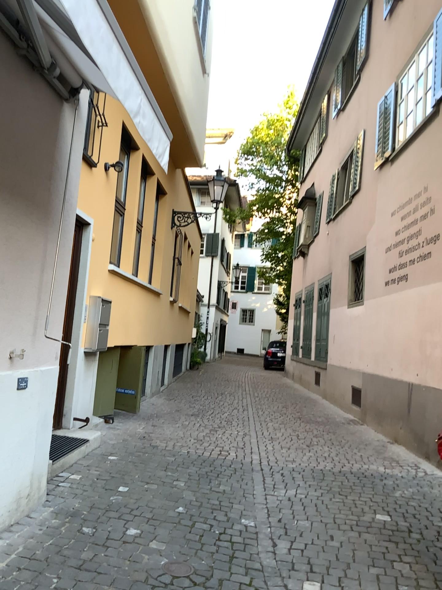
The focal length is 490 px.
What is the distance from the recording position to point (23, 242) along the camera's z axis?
3.06 m

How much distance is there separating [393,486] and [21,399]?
3501 millimetres

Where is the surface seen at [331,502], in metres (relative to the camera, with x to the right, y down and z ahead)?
(0.96, 1.84, 4.22)

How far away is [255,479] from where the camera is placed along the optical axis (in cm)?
461

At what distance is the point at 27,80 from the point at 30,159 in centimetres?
45

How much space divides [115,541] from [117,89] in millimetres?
2641

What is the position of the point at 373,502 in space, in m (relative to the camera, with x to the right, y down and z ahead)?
(1.33, 1.86, 4.25)

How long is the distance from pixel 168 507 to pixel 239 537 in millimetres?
636

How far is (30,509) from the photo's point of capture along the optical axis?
3.29 m

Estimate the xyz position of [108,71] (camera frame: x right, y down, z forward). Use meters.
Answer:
(-0.49, -0.95, 2.14)

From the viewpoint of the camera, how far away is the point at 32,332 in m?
3.22

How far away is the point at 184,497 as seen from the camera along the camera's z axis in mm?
3984

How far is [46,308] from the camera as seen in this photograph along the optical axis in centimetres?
338

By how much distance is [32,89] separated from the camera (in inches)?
118

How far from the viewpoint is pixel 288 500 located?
4199 mm

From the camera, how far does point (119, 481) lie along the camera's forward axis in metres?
4.11
